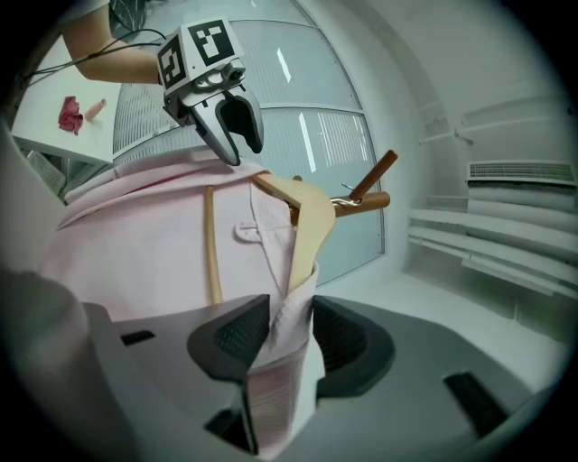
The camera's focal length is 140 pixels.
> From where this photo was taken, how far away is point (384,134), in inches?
29.0
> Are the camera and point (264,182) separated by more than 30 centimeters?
no
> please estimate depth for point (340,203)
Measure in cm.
20.3
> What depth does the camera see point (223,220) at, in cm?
14.8
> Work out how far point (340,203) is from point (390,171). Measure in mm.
953
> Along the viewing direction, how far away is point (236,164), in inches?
6.7
